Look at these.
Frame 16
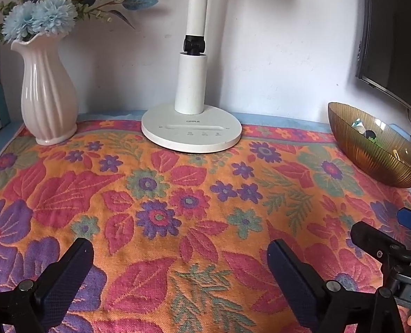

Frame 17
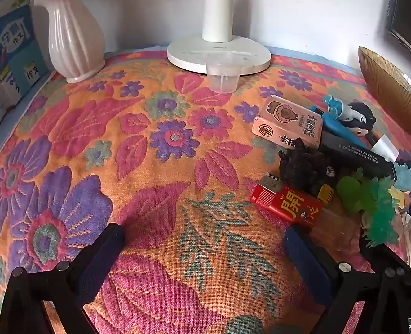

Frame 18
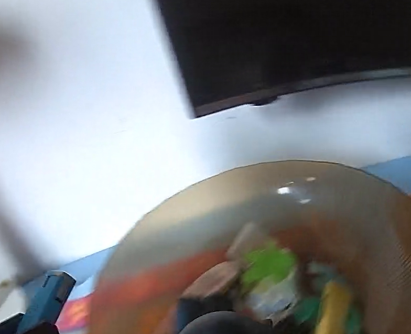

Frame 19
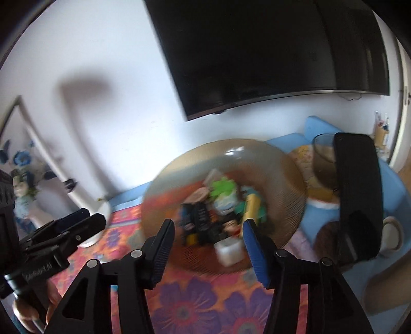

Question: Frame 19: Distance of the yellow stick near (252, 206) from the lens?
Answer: around 0.220 m

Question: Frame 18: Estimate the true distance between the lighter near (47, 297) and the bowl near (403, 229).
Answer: around 0.259 m

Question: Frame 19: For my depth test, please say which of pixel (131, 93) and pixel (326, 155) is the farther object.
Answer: pixel (131, 93)

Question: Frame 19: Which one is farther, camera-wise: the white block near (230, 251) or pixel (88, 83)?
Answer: pixel (88, 83)

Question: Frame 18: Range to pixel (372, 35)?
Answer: around 0.244 m

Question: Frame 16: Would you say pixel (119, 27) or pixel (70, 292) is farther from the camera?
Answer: pixel (119, 27)

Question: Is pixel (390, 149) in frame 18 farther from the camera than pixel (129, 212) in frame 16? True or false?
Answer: true

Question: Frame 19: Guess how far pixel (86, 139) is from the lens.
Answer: around 0.319 m

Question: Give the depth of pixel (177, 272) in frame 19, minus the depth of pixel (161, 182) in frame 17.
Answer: 0.092 m

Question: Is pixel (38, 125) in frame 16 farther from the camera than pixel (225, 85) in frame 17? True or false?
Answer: true

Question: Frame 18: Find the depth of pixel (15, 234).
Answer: around 0.395 m

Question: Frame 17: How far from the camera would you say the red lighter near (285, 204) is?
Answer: around 0.107 m

